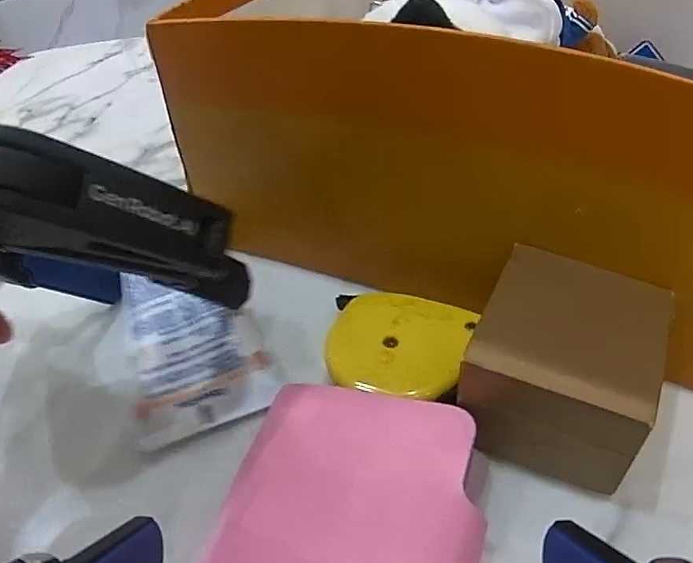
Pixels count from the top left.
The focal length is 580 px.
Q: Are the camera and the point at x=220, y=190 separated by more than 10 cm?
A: yes
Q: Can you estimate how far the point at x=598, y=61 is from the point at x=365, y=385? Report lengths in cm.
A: about 12.2 cm
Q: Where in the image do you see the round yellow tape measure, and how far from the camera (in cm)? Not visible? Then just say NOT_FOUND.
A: x=396, y=348, 19.9 cm
